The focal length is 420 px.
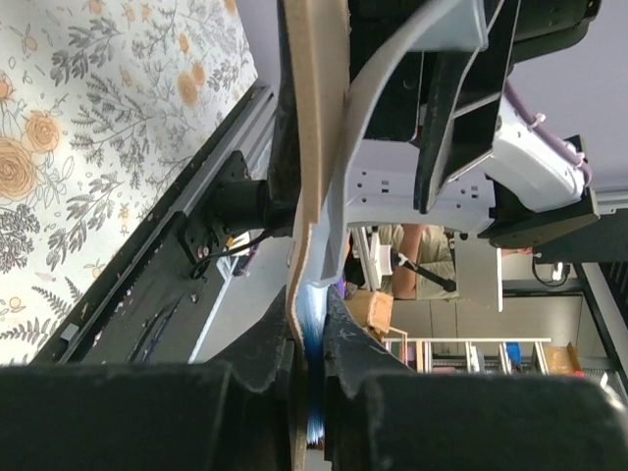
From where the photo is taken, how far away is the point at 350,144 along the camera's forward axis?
0.310 ft

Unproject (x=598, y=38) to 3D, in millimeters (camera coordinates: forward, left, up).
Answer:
(614, -417, 289)

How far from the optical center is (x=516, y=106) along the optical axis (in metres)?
0.35

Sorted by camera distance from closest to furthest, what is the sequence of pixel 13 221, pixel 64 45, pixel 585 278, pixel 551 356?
1. pixel 13 221
2. pixel 64 45
3. pixel 551 356
4. pixel 585 278

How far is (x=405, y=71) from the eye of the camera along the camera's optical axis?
180 millimetres

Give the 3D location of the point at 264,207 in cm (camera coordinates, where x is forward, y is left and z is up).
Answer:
(51.1, 6.0, 3.4)

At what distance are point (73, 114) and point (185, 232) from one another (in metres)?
0.16

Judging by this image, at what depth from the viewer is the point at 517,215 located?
46.5 cm

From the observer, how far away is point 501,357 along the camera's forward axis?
13.461ft

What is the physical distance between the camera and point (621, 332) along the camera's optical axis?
169.27 inches

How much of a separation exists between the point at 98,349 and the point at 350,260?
1282 mm

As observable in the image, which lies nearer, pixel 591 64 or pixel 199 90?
pixel 199 90

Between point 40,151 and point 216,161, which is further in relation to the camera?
point 216,161

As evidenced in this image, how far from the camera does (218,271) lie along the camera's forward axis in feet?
1.75

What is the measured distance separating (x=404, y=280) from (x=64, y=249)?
57.59 inches

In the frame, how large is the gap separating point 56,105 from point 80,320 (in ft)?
0.55

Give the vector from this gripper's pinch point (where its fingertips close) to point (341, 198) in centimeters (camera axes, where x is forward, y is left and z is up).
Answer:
(-5.2, -0.8, 2.9)

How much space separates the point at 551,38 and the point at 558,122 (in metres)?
0.56

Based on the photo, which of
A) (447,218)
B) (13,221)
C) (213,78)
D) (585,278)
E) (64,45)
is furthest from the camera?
(585,278)

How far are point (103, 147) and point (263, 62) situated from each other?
16.91 inches

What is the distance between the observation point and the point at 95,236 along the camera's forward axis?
352 millimetres

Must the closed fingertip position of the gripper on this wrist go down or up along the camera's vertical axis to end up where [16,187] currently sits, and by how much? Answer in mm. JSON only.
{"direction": "up", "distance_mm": 53}

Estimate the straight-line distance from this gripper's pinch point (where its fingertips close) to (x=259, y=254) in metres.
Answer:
0.52

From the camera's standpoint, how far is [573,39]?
250mm

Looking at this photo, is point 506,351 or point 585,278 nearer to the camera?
point 506,351

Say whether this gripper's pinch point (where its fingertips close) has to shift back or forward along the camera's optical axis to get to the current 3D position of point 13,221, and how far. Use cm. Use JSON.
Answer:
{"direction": "forward", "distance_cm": 13.5}

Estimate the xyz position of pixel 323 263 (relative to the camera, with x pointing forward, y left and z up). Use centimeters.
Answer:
(10.0, -0.2, -0.7)
